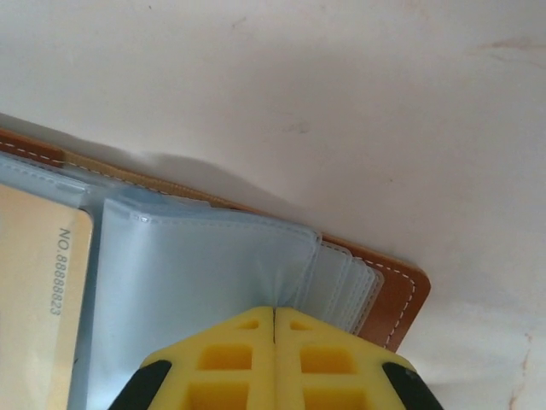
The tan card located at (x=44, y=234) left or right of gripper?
left
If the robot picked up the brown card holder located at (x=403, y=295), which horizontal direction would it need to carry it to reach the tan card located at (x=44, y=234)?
left
